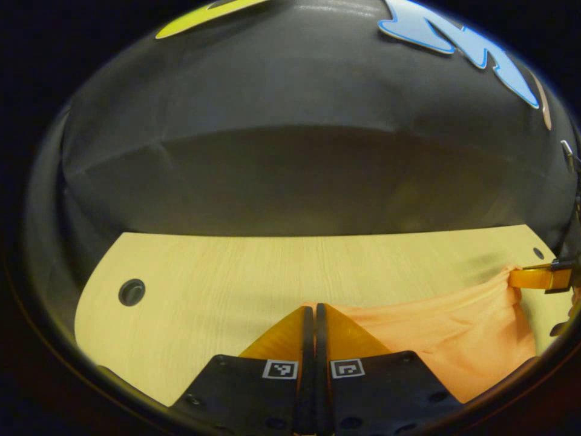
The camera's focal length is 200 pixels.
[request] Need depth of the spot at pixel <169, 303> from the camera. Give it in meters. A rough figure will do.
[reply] Around 0.20 m.
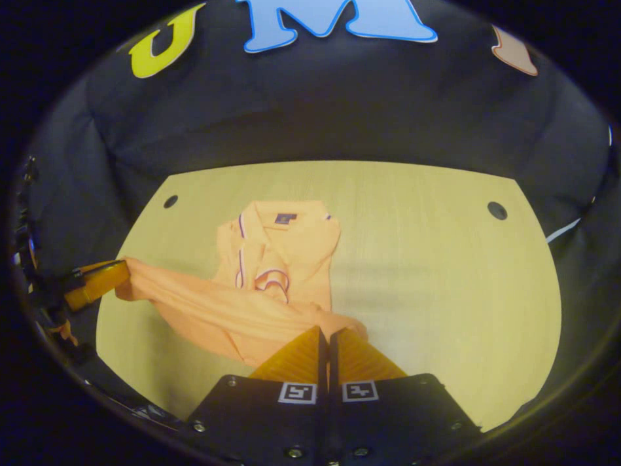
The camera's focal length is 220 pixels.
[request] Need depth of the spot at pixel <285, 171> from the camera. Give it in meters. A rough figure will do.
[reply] Around 0.52 m.
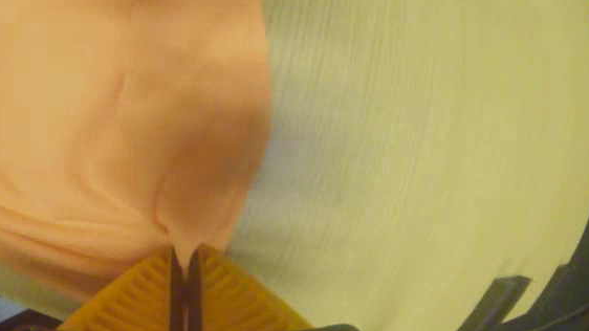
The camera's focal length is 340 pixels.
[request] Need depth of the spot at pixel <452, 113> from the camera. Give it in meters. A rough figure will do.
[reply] Around 0.18 m.
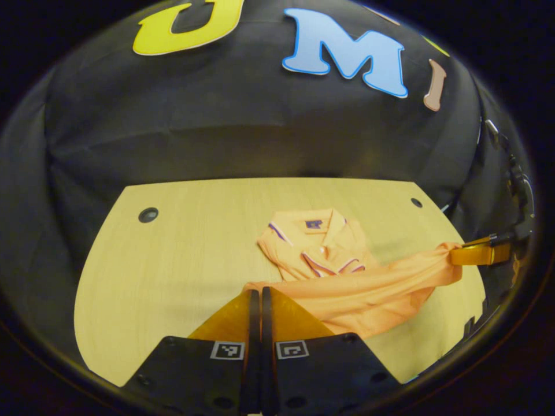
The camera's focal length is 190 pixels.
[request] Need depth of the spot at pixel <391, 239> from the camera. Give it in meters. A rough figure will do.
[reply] Around 0.43 m.
